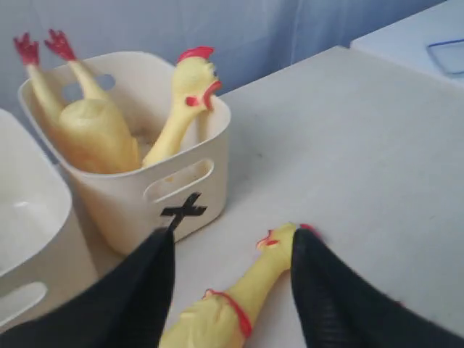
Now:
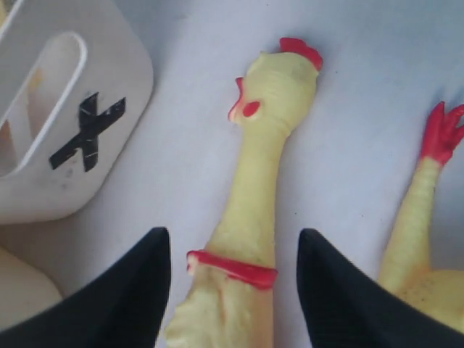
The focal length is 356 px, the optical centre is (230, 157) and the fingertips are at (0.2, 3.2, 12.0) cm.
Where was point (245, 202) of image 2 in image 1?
[251, 281]
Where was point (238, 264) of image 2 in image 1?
[235, 303]
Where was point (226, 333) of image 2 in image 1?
[215, 325]
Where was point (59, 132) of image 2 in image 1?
[177, 198]
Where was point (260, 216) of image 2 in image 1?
[256, 292]
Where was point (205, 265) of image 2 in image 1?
[216, 295]
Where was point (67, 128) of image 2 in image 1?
[179, 200]
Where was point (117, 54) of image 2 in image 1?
[218, 182]
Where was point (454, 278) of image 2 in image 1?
out of view
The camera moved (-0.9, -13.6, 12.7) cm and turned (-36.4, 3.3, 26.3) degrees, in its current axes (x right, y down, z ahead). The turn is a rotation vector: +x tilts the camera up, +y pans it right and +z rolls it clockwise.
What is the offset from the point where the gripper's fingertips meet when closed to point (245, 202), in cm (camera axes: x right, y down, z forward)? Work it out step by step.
In image 1: (251, 281)
Lens distortion: small
Corrected for the turn = (251, 281) rotated by (36.4, -3.3, -26.3) degrees = (230, 37)
Parallax in y = 37 - 202 = -165 px
Pixels from centre = 37 - 157 = -120 px
Depth = (focal length * move down - pixels from centre * move ahead) / parallax = (356 * (-13.6) - (-120) * 12.7) / (-165) = (-4841.6 - (-1524)) / (-165) = -3317.6 / (-165) = 20.1 cm
Right of the camera = (x - centre x) * depth / focal length = (245 - 230) * 20.1 / 356 = 0.8 cm
Down from the camera = (y - centre y) * depth / focal length = (202 - 157) * 20.1 / 356 = 2.5 cm
From the fingertips = (right, down, depth) - fingertips = (0.8, 2.5, 20.1) - (0.2, 3.2, 12.0) = (0.6, -0.7, 8.1) cm
Between the fingers? no
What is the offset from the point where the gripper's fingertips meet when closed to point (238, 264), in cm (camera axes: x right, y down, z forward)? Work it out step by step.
In image 1: (235, 303)
Lens distortion: small
Corrected for the turn = (235, 303) rotated by (36.4, -3.3, -26.3) degrees = (225, 63)
Parallax in y = 63 - 264 = -201 px
Pixels from centre = 63 - 157 = -94 px
Depth = (focal length * move down - pixels from centre * move ahead) / parallax = (356 * (-13.6) - (-94) * 12.7) / (-201) = (-4841.6 - (-1193.8)) / (-201) = -3647.8 / (-201) = 18.1 cm
Right of the camera = (x - centre x) * depth / focal length = (238 - 230) * 18.1 / 356 = 0.4 cm
Down from the camera = (y - centre y) * depth / focal length = (264 - 157) * 18.1 / 356 = 5.4 cm
From the fingertips = (right, down, depth) - fingertips = (0.4, 5.4, 18.1) - (0.2, 3.2, 12.0) = (0.2, 2.2, 6.1) cm
Between the fingers? no
